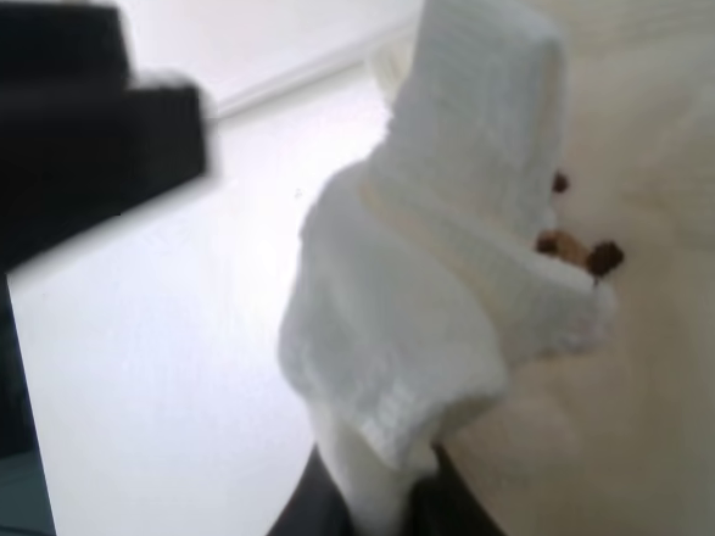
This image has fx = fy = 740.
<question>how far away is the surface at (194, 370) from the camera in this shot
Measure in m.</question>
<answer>It's 0.388 m away.</answer>
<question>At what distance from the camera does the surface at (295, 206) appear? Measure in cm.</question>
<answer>It's about 28.8 cm away.</answer>
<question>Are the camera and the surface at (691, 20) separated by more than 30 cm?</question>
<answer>No</answer>
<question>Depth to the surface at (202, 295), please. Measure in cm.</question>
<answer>Around 36.3 cm.</answer>
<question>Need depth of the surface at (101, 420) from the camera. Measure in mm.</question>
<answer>It's roughly 539 mm from the lens.</answer>
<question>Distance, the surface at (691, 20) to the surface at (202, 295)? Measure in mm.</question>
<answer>That's roughly 259 mm.</answer>
